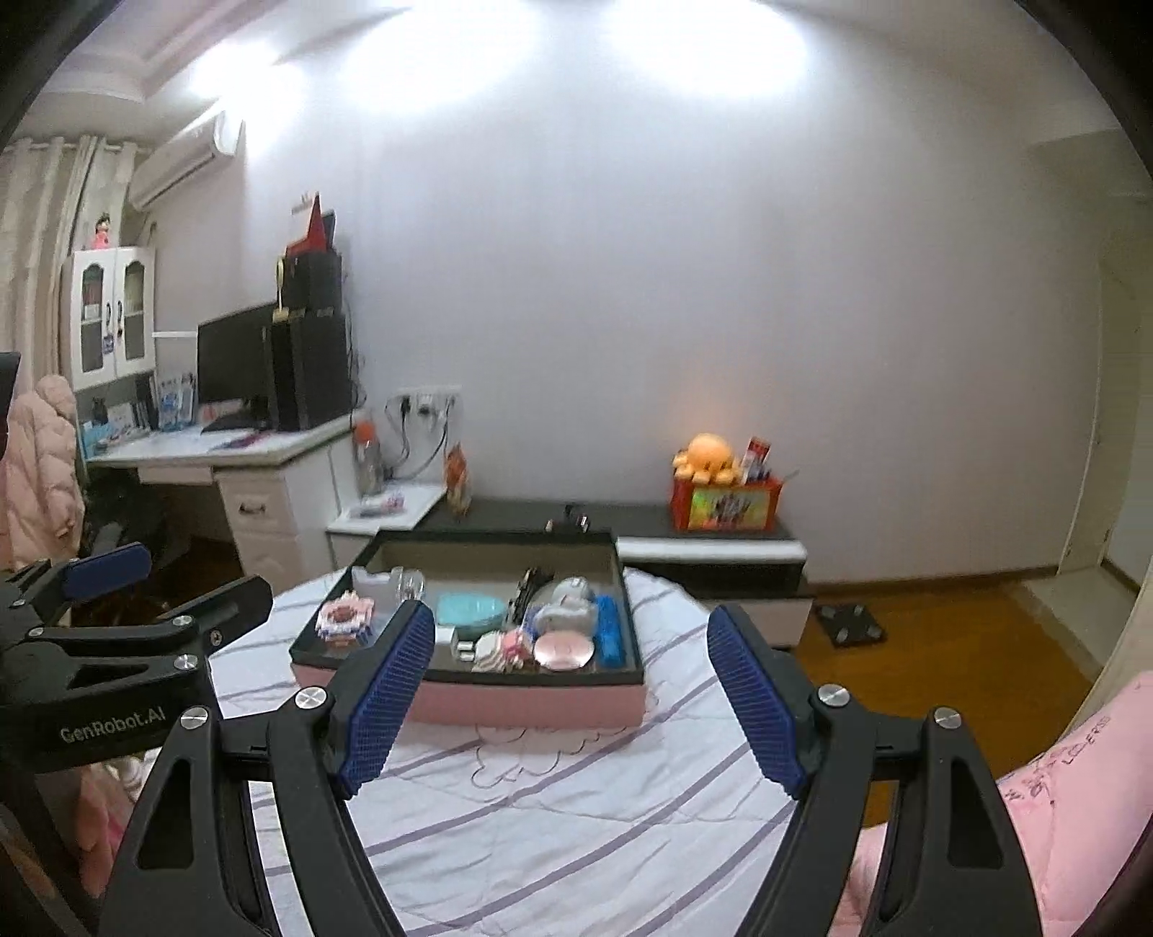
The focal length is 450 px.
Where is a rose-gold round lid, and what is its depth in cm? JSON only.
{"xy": [565, 651], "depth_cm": 31.8}
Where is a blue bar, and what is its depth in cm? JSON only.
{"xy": [610, 631], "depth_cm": 39.4}
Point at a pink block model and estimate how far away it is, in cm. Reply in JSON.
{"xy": [345, 617], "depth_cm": 33.6}
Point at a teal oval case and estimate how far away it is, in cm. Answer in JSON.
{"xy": [469, 611], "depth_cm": 39.3}
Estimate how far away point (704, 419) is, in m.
1.45
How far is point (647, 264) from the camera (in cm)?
128.4
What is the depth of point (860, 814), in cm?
4.4
